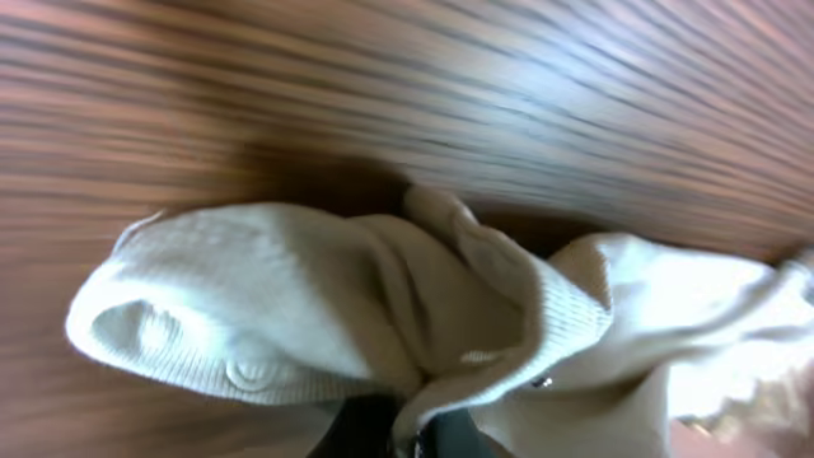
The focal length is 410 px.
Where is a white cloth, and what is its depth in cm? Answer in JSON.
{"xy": [258, 303], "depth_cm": 6.6}
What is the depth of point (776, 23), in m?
0.092
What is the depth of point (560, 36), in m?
0.070
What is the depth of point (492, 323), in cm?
8.5
